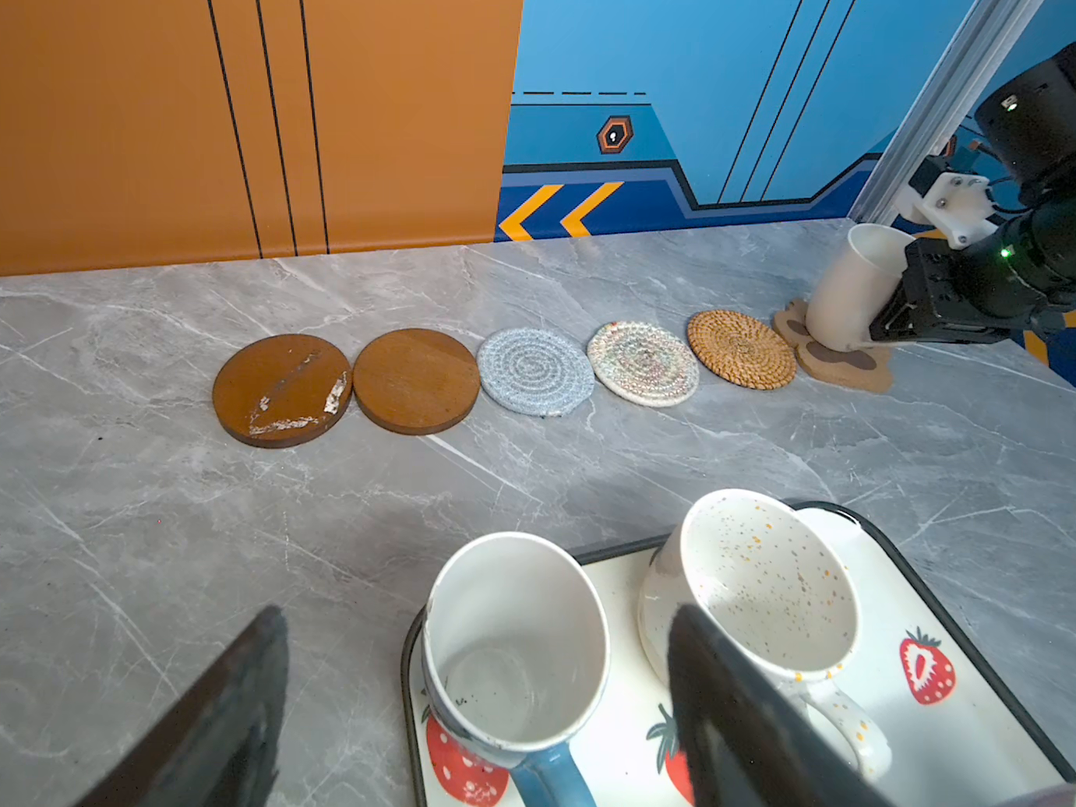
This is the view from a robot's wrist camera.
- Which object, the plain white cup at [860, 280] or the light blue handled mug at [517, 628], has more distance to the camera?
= plain white cup
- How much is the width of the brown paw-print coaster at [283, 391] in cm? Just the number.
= 10.8
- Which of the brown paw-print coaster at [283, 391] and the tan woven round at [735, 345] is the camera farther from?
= tan woven round
